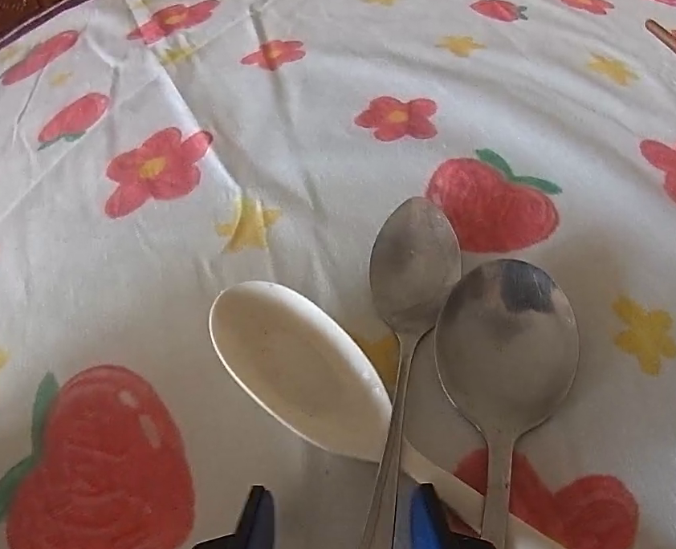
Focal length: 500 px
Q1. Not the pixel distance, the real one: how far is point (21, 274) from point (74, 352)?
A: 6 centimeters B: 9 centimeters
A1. A

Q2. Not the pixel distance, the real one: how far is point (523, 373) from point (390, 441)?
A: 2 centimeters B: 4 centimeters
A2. B

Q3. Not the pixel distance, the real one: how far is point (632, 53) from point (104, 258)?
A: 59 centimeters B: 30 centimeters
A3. B

